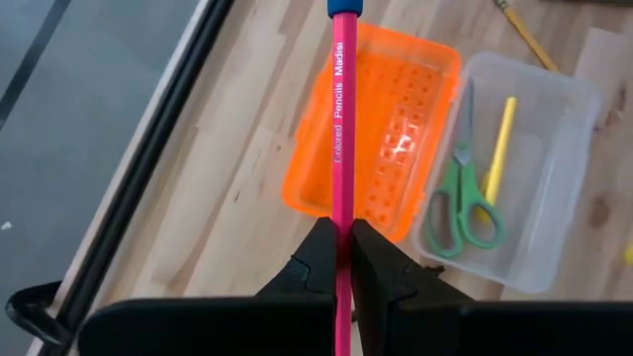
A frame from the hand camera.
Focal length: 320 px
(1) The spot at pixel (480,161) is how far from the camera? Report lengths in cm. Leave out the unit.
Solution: 34.0
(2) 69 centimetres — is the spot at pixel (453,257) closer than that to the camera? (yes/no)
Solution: yes
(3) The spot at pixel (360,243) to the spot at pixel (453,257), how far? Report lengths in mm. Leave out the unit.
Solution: 267
